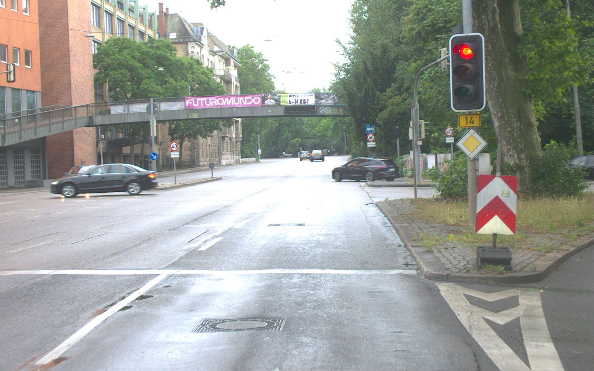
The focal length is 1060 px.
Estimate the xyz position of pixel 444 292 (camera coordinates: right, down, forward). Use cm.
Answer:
(166, 122, 1174)

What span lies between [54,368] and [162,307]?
2.97 metres

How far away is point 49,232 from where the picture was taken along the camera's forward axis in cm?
2249

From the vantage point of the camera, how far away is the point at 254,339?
8.69m

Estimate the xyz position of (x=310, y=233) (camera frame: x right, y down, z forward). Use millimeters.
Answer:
(297, 1024, 21017)

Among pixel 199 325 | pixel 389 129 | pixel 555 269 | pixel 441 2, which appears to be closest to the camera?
pixel 199 325

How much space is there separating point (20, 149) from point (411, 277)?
67.0m

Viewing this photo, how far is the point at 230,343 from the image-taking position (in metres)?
8.74

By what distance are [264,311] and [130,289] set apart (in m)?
2.50

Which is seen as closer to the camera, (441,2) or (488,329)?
(488,329)

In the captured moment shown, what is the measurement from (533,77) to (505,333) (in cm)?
2303

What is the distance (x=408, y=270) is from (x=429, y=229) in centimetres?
567

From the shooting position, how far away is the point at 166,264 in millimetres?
15022

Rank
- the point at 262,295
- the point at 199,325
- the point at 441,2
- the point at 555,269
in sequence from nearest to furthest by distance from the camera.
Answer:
the point at 199,325 < the point at 262,295 < the point at 555,269 < the point at 441,2

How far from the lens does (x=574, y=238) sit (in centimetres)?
1810

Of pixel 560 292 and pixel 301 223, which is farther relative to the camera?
pixel 301 223

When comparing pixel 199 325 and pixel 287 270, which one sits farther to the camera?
pixel 287 270

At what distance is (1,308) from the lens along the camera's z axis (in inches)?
427

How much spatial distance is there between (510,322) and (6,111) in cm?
6849

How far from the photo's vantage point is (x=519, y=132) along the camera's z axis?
101 ft

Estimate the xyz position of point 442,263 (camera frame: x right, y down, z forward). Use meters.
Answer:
(1.97, 1.09, 14.15)

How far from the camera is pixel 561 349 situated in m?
8.76

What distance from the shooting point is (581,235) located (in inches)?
724
